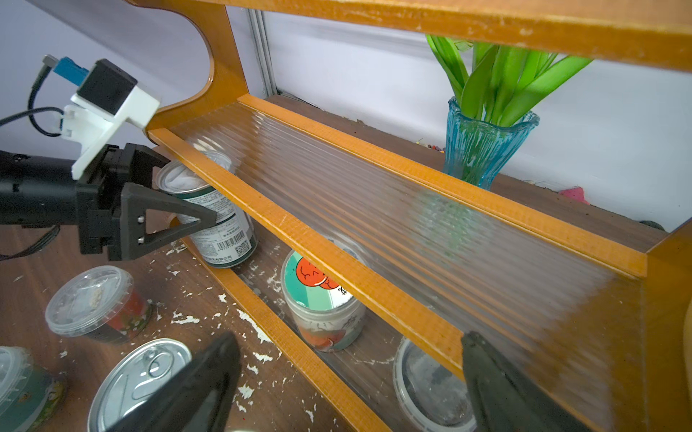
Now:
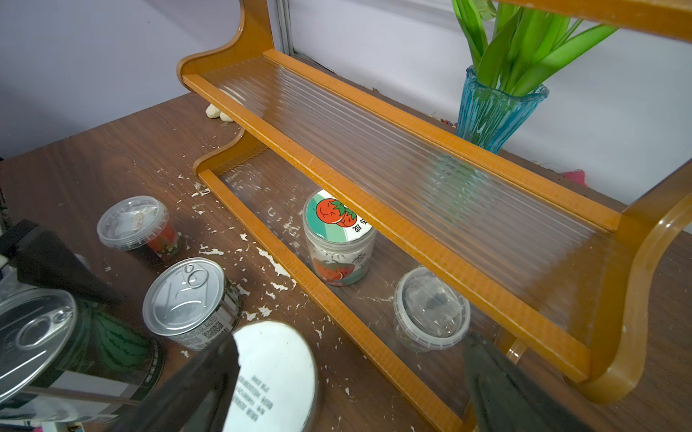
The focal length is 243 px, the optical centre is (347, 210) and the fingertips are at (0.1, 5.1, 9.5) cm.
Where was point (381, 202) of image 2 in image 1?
[365, 266]
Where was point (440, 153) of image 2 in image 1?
[430, 193]
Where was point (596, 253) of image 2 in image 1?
[625, 305]
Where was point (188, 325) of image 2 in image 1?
out of view
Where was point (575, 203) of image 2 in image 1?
[590, 246]
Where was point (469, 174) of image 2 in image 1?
[463, 216]
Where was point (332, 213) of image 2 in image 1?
[314, 273]
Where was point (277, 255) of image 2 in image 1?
[258, 320]
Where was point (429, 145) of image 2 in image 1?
[416, 186]
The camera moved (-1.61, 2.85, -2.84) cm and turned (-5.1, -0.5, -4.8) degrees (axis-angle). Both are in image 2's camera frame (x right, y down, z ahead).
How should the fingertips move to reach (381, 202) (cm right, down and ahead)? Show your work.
In image 1: (365, 266)
Lens distortion: small, but non-square pixels can throw off triangulation
Estimated depth: about 20.6 cm
Right of the camera = (x - centre x) * depth / focal length = (381 - 347) * 20.6 / 243 = 2.9 cm
Down from the camera = (y - centre y) * depth / focal length = (202 - 210) * 20.6 / 243 = -0.7 cm
From the fingertips = (right, down, depth) - fingertips = (2.9, -0.7, 20.6) - (0.1, 5.1, 9.5) = (2.8, -5.8, 11.1) cm
Between the fingers? no
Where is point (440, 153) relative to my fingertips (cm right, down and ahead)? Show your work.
In image 1: (430, 193)
Lens distortion: small, but non-square pixels can throw off triangulation
Estimated depth: about 24.4 cm
Right of the camera: about 9.4 cm
Down from the camera: about -5.4 cm
From the fingertips = (right, down, depth) - fingertips = (9.4, -5.4, 24.4) - (0.1, 5.1, 9.5) = (9.3, -10.5, 14.9) cm
Between the fingers? no
